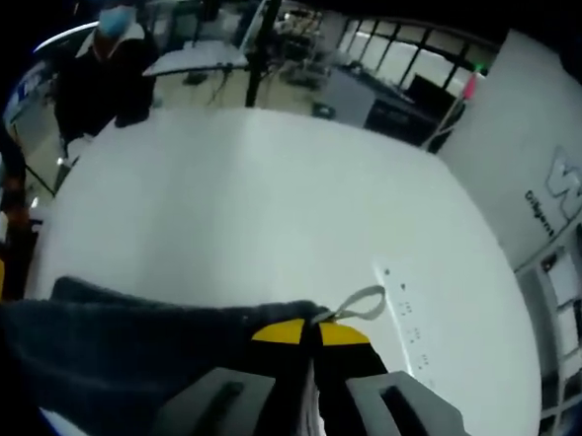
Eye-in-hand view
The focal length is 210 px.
<question>How much deeper does the point at (323,174) sit in the image than the point at (138,295)? Measure in centimetres.</question>
<answer>21.3 cm</answer>
<question>How much deeper does the point at (284,120) sit in the image than the point at (432,288)? Measure in centimetres.</question>
<answer>23.1 cm</answer>
<question>How much deeper does the point at (391,55) sit in the image than the point at (199,245)? Measure in centimetres.</question>
<answer>273.1 cm</answer>
